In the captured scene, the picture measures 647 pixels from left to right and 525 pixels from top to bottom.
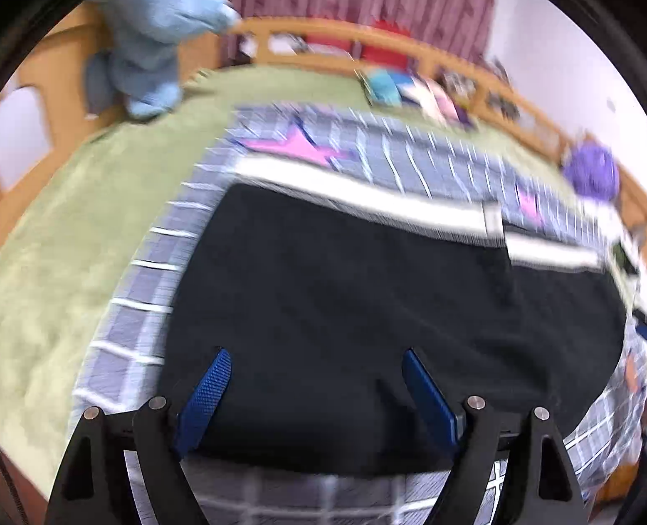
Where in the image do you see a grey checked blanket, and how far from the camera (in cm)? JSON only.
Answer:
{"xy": [129, 285], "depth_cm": 16.3}

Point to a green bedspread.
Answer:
(71, 226)

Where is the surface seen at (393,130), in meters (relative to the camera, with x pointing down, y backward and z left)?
(-0.230, -0.390, -0.122)

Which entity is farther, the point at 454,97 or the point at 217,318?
the point at 454,97

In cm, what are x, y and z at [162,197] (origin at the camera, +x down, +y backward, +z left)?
(-7.7, -24.0, 17.9)

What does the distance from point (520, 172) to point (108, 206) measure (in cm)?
91.4

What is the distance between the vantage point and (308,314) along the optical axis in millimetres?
164

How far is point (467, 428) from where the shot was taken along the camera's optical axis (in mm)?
59

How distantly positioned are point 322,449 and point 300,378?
44 millimetres

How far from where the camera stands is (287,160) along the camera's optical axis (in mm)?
234

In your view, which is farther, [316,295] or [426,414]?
[316,295]

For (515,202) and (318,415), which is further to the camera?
(515,202)

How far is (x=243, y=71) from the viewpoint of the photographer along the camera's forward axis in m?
0.732

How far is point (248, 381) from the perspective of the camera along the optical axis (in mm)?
128

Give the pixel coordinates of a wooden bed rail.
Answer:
(404, 48)

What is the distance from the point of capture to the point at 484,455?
0.143 feet

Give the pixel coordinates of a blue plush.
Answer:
[150, 48]

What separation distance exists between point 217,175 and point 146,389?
0.241 meters

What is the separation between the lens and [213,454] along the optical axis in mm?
100

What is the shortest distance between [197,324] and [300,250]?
9.3 centimetres

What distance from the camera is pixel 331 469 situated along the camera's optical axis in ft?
0.344
